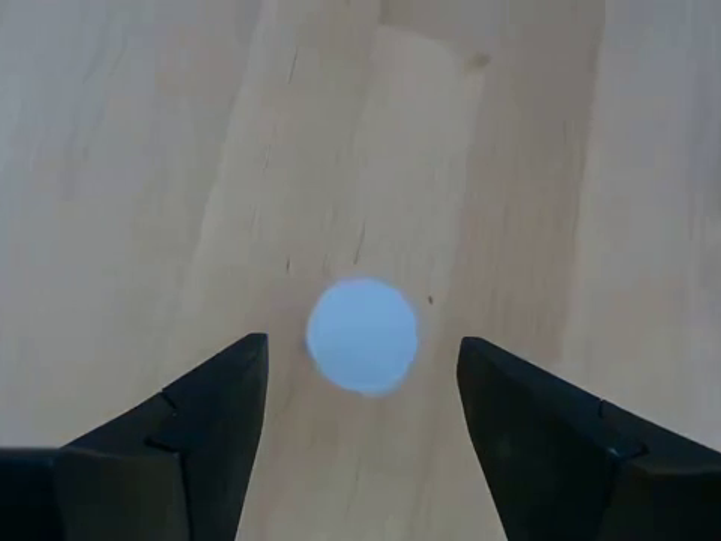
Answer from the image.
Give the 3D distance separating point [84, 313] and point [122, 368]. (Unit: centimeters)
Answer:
Best guess: 2.3 cm.
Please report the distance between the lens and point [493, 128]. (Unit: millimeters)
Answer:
197 mm.
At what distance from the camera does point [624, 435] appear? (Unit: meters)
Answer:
Roughly 0.065 m from the viewpoint.
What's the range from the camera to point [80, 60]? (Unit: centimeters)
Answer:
Estimated at 17.4 cm.
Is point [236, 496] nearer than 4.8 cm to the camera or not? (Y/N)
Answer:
N
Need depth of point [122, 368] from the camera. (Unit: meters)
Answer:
I'd say 0.159 m.
